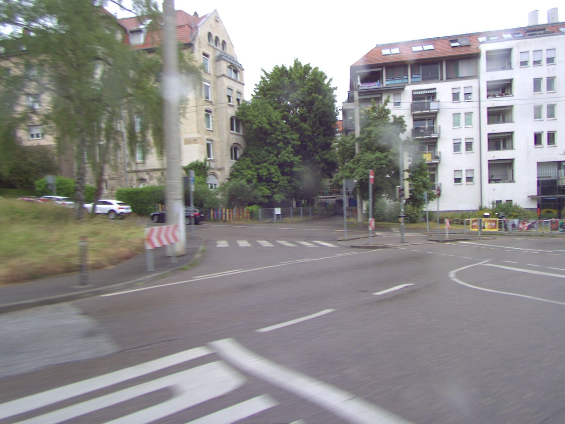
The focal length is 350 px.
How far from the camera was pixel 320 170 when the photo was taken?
48.4m

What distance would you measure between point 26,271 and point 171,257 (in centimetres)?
341

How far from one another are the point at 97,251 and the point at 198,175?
28166 mm

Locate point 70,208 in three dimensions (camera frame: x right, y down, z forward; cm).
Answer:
(-1193, -19, 1961)

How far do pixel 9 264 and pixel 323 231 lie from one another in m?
18.4

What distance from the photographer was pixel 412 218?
37383mm

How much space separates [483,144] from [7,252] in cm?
4242

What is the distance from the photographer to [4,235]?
8901 millimetres

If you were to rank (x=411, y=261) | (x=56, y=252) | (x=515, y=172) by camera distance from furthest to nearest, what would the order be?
(x=515, y=172)
(x=411, y=261)
(x=56, y=252)

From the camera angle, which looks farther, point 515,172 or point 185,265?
point 515,172

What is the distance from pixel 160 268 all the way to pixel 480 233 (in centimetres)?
1963

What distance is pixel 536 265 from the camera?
9522mm

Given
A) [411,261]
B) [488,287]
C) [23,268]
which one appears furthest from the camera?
[411,261]

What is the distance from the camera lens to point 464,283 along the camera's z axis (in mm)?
6779

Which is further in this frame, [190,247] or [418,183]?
[418,183]

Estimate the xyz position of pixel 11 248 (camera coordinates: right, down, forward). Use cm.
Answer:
(-632, 82, 812)

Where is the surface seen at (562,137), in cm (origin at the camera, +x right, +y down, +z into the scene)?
(2981, -758, 3688)

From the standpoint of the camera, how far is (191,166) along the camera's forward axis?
30.7m

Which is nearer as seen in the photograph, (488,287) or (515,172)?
(488,287)

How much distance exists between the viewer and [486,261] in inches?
393

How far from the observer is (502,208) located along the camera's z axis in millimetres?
36099

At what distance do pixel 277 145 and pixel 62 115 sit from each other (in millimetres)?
29796

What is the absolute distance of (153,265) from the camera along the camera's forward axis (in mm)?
8609
